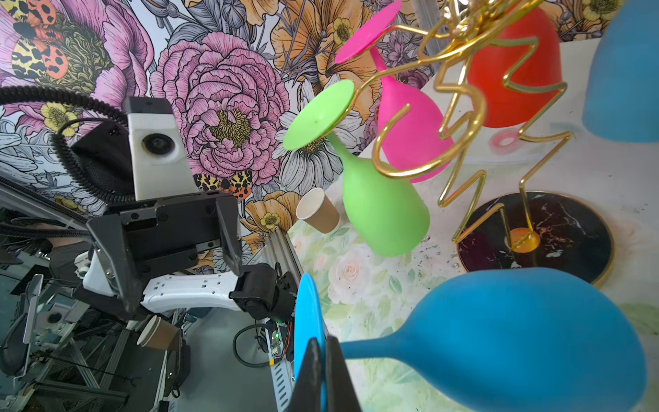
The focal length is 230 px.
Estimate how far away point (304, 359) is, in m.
0.080
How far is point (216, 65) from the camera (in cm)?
54.5
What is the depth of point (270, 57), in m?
0.576
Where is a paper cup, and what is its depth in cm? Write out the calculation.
Pixel: (316, 210)
Opposite edges: (304, 196), (331, 232)
Size in pixels = √((331 − 304)² + (232 − 196)²) = 45 px
True size ≈ 10.8 cm
Depth = focal length × true size / size in pixels = 230 × 10.8 / 45 = 55.2 cm
